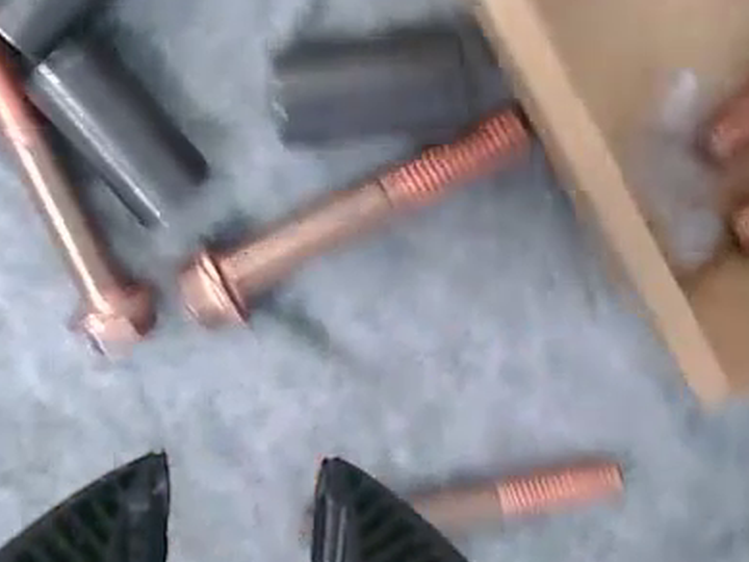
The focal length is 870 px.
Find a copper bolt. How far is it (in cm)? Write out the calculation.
Location: (222, 281)
Edges: (185, 303), (530, 142)
Apparent span = sqrt((530 - 185)^2 + (303 - 142)^2) = 381 px
Physical span ≈ 7.7 cm
Distance = focal length * physical span / apparent span = 870 * 7.7 / 381 = 17.6 cm
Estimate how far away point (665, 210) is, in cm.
18.2
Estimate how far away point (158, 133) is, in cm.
17.5
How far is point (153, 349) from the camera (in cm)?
19.2
